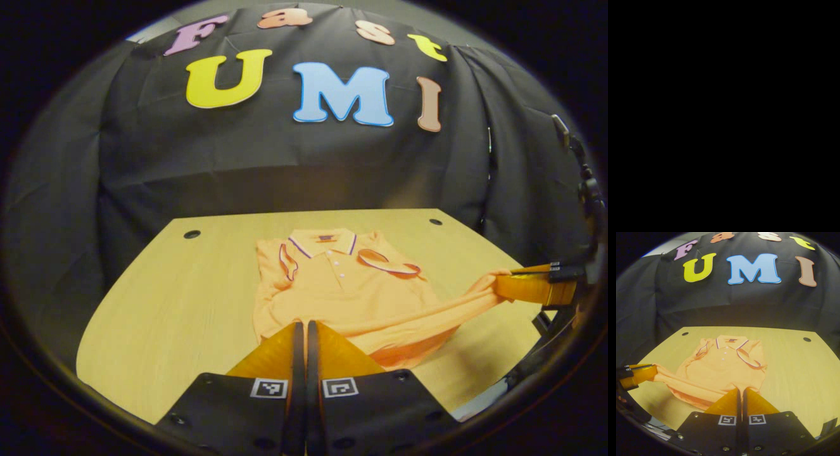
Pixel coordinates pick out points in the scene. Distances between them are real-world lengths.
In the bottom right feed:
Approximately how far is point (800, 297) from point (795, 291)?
2.37 inches

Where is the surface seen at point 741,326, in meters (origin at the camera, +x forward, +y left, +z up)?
(0.694, -0.094, 0.143)

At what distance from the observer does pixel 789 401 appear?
0.197 m

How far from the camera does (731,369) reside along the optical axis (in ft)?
1.141

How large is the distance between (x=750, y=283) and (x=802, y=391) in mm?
693

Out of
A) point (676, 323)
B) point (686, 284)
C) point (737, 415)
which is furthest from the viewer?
point (676, 323)

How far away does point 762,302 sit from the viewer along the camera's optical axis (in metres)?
0.561

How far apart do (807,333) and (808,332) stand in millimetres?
40

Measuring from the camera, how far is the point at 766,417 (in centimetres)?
5.7

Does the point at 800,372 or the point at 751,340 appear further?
the point at 751,340

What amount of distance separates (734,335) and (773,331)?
9.68 inches

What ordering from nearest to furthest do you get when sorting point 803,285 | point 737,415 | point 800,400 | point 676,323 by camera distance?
point 737,415, point 800,400, point 803,285, point 676,323

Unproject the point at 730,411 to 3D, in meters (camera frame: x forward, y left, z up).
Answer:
(0.078, 0.000, -0.076)

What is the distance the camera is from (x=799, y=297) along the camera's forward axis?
454 mm

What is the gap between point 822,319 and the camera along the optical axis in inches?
17.38

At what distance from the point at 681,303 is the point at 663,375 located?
768 millimetres

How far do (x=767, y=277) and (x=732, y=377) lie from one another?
2.163 ft

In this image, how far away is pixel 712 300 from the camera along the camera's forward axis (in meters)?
0.651

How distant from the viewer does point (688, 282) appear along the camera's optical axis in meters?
0.610

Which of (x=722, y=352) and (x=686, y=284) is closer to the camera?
(x=722, y=352)

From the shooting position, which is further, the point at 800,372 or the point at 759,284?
the point at 759,284

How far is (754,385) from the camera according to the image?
0.899ft

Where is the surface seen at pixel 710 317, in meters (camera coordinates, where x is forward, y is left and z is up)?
(0.718, 0.134, 0.226)
